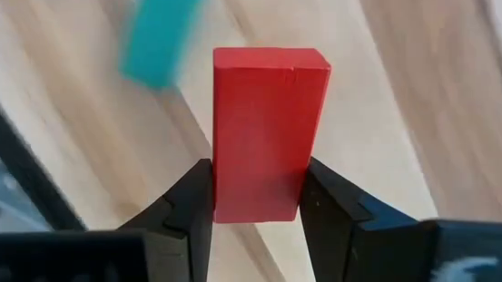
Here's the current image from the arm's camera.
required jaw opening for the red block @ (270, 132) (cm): 3
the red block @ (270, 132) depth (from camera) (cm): 8
